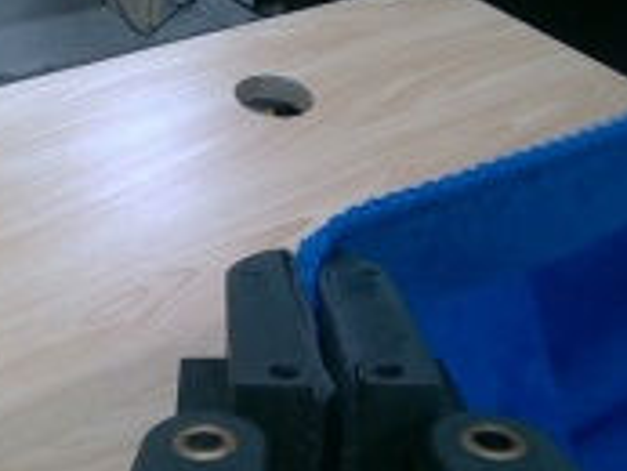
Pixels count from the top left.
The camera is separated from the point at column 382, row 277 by 0.107 metres.
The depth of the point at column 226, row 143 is 0.446 metres.
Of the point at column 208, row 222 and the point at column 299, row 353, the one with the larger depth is the point at column 208, row 222.
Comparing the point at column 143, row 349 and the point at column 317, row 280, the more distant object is the point at column 143, row 349.
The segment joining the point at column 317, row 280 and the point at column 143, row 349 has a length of 0.227 metres.
